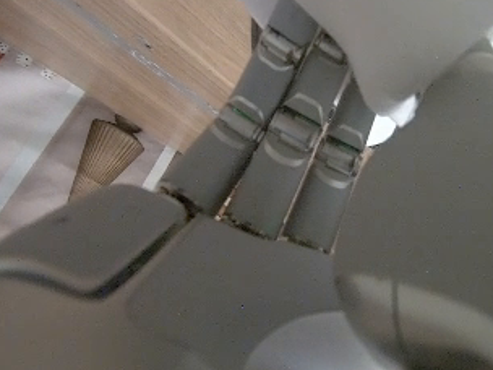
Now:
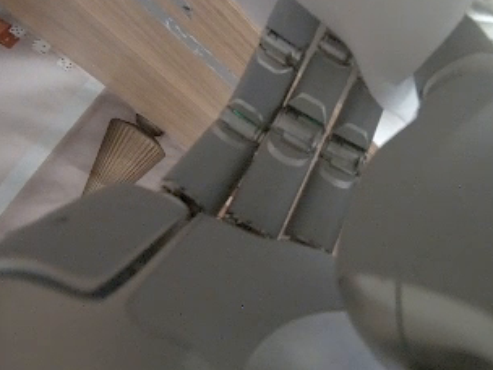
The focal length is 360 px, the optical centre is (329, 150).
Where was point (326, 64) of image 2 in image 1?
moved
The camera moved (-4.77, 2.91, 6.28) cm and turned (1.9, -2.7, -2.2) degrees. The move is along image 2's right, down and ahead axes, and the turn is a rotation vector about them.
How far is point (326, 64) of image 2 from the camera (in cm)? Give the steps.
Match in image 1: it moved, so can't triangulate
Estimated depth ≈ 10.1 cm
